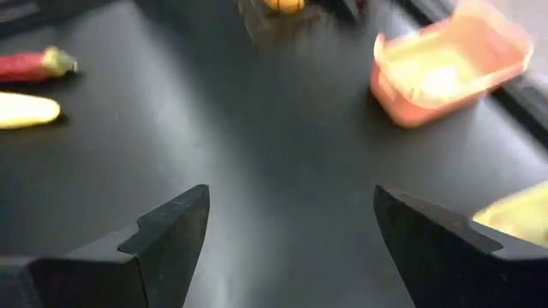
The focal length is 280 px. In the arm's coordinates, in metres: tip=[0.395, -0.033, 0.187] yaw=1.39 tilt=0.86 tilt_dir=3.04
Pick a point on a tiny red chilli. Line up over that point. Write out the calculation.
Tiny red chilli: at (27, 67)
Going straight down, the gripper lands at: (299, 260)
Offset right in the image ≈ -0.350 m
Offset up in the image ≈ 0.236 m
Image right, in the arm's axes = (cos(yaw), sin(yaw)) = (cos(1.39), sin(1.39)) = (0.180, 0.984)
Image up, in the arm's axes = (-sin(yaw), cos(yaw)) = (-0.984, 0.180)
Move = offset right × image right + offset up × image up = -0.350 × (0.180, 0.984) + 0.236 × (-0.984, 0.180) = (-0.295, -0.302) m
Goal = tip + move = (0.395, -0.033) + (-0.295, -0.302) = (0.100, -0.335) m
Length of the move = √((-0.295)² + (-0.302)²) = 0.422 m
Lined up before moving (within 0.02 m)? 0.422 ≥ 0.02, so no
